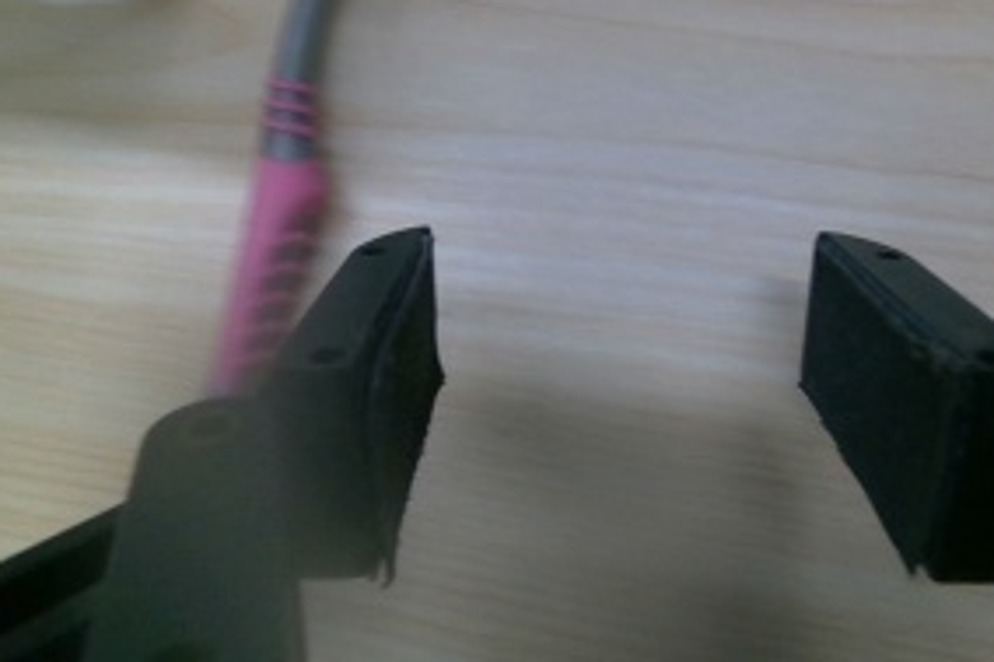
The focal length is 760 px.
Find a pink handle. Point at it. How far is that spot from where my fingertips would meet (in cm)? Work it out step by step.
Where the fingertips would meet: pixel (615, 285), depth ~ 11.2 cm
Pink handle: pixel (292, 180), depth ~ 12.3 cm
Forward = object depth - fingertip depth = 12.3 - 11.2 = 1.1 cm
Right of the fingertips ~ -5.1 cm
Down from the fingertips ~ -1.6 cm
Total distance = sqrt(forward**2 + right**2 + down**2) = sqrt(1.1**2 + (-5.1)**2 + (-1.6)**2) = 5.5 cm
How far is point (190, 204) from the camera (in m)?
0.134
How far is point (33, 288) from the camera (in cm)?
13.5
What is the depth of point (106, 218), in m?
0.135
